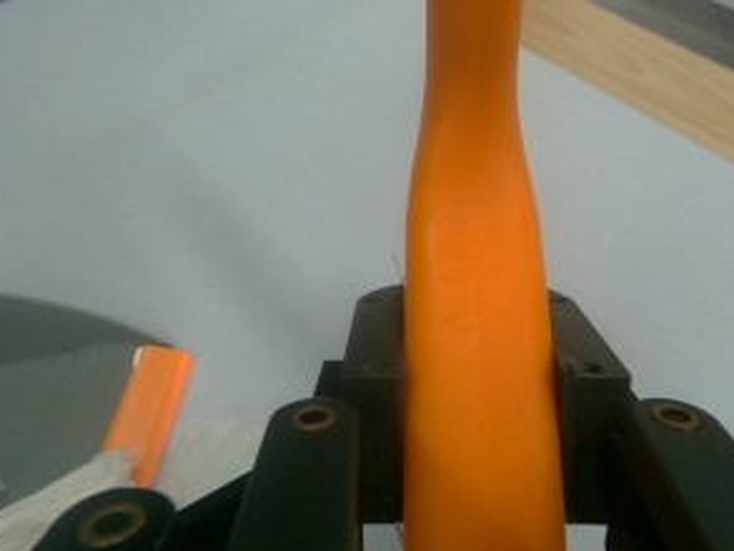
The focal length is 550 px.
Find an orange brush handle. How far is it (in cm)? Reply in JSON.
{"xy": [484, 499], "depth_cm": 7.2}
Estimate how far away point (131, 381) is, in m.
0.186
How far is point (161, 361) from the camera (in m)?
0.190
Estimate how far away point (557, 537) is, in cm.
7.3
